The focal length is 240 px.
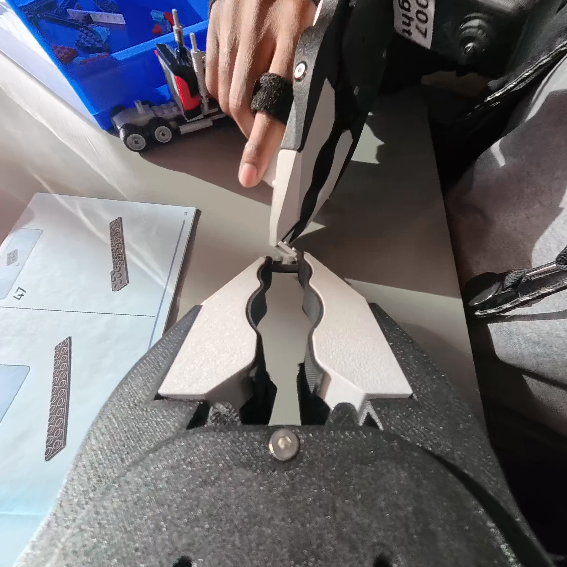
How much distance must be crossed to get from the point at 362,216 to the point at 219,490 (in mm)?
213

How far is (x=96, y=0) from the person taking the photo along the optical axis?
1.025 ft

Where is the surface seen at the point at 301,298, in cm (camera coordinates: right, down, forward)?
(1.3, 1.1, 17.6)

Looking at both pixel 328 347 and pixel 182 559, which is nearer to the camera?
pixel 182 559

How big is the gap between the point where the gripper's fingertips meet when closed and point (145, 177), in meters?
0.156

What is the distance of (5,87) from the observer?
0.242 metres

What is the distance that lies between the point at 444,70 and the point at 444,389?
37.5 cm

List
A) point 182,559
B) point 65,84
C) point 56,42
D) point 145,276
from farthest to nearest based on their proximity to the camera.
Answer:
point 56,42, point 65,84, point 145,276, point 182,559

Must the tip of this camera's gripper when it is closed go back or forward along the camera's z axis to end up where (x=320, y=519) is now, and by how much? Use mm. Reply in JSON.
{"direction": "back", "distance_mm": 112}

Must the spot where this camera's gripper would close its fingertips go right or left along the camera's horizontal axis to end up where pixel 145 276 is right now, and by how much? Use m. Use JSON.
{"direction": "left", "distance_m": 0.099}

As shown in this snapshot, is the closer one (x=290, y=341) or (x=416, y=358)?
(x=416, y=358)

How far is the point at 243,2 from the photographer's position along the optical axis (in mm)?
144

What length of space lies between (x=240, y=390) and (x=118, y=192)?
212 millimetres

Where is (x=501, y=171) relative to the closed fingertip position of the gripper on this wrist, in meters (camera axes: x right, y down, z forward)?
(0.186, -0.079, 0.051)

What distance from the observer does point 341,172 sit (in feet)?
0.644

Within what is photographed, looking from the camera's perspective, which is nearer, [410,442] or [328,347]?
[410,442]

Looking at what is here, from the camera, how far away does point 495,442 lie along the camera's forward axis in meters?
0.158

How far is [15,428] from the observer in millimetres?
126

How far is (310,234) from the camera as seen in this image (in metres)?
0.201

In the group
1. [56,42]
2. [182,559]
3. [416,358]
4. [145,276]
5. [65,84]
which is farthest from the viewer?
[56,42]

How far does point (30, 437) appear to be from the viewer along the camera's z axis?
0.411ft

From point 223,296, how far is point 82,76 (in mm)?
223

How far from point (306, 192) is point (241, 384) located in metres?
0.135

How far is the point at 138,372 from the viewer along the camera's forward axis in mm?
69

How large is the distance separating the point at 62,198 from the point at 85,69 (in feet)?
0.327

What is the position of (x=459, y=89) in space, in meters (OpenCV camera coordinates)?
(0.202, -0.223, 0.273)

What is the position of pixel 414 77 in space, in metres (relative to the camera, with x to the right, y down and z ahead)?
(0.160, -0.252, 0.291)
